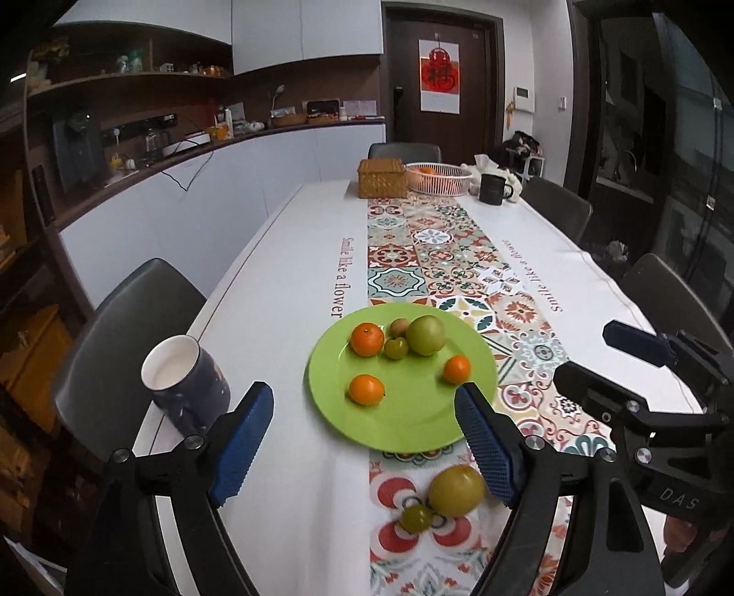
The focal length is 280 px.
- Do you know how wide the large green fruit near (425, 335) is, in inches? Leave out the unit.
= 1.9
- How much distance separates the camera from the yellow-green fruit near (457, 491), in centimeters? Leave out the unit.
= 18.3
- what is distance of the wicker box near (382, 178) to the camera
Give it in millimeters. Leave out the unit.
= 825
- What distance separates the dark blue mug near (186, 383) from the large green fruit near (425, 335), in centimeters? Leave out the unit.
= 26.6
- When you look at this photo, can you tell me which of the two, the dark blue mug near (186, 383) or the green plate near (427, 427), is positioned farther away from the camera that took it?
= green plate
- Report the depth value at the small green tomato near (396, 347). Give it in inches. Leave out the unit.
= 13.1
